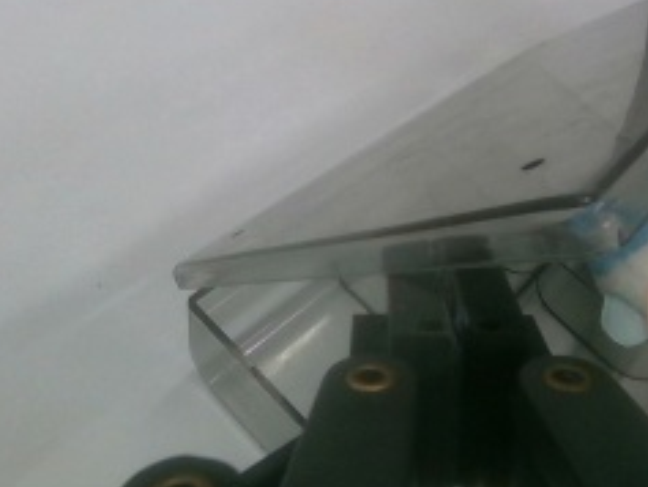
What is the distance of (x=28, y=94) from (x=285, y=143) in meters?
0.10

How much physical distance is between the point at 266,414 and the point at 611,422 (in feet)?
0.38

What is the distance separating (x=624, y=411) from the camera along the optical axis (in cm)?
5.9

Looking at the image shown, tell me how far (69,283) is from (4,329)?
23 mm

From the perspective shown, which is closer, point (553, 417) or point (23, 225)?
point (553, 417)

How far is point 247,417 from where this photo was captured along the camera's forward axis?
0.18 m

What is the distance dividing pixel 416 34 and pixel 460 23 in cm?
3.4

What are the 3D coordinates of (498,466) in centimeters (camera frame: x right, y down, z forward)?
(2.3, 2.9, 7.4)

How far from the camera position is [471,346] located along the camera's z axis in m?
0.08

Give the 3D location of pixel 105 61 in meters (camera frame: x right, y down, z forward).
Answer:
(-0.090, -0.076, 0.257)

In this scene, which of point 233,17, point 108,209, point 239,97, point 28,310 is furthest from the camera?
point 233,17

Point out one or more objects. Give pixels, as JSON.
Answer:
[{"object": "lifted lid", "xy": [507, 146]}]

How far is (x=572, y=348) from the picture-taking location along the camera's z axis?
0.23 m

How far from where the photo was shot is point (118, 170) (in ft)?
0.75

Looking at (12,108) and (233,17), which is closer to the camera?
(12,108)

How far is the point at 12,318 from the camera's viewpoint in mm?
191

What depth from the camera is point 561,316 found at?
0.23 meters

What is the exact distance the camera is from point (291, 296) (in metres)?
0.21
